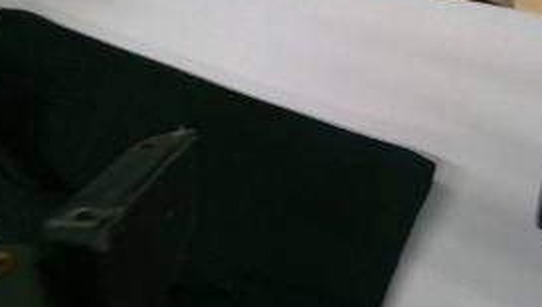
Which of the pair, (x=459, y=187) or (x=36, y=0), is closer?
(x=459, y=187)

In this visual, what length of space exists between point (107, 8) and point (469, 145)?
11.10 inches

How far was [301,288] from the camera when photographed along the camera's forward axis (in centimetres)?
18.7

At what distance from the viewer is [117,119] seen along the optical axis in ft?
0.900

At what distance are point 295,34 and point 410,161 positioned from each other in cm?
11.2

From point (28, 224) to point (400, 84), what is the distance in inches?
8.75

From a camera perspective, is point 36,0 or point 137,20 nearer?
point 137,20

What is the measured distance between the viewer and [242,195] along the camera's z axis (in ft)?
0.719

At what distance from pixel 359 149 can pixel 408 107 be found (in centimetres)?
3.5

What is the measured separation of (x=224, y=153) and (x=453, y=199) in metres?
0.118

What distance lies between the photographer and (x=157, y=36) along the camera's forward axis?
0.993ft

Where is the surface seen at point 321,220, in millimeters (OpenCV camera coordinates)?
(23, 30, 195)

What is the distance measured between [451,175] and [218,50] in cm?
16.3

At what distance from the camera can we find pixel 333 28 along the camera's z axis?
24.9cm

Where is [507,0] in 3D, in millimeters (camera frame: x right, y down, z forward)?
(143, -92, 239)

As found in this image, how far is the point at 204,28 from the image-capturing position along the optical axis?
289 mm

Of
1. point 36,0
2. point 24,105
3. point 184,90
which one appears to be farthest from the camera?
point 36,0

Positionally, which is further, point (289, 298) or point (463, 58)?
point (463, 58)

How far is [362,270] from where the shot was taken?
18.2 cm

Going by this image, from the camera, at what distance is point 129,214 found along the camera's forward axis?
6.8cm

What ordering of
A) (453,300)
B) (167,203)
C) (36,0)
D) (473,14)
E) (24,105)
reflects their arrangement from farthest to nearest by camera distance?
1. (36,0)
2. (24,105)
3. (473,14)
4. (453,300)
5. (167,203)

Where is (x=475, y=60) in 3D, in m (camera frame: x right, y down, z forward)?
(0.105, -0.047, 0.206)

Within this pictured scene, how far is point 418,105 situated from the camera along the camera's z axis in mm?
208
